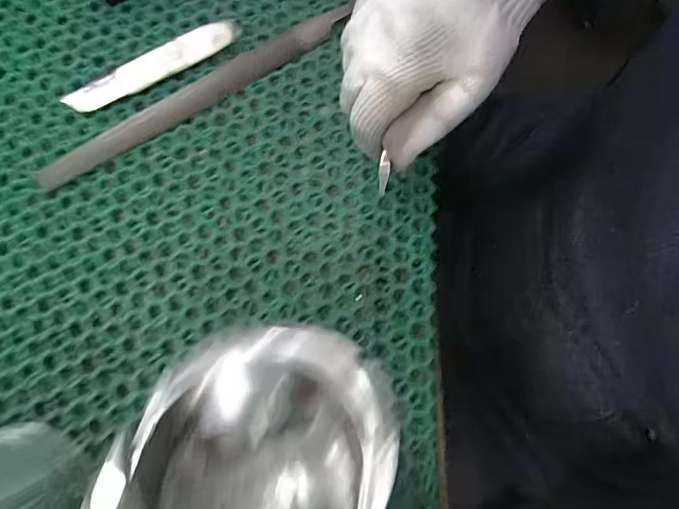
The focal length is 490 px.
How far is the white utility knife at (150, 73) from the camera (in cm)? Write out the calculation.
Opposite edges: (71, 108), (236, 27)
Physical span across the view: about 11.7 cm
Span in pixels = sqrt((236 - 71)^2 + (108 - 27)^2) = 184 px
Depth = focal length * physical span / span in pixels = 490 * 11.7 / 184 = 31.2 cm
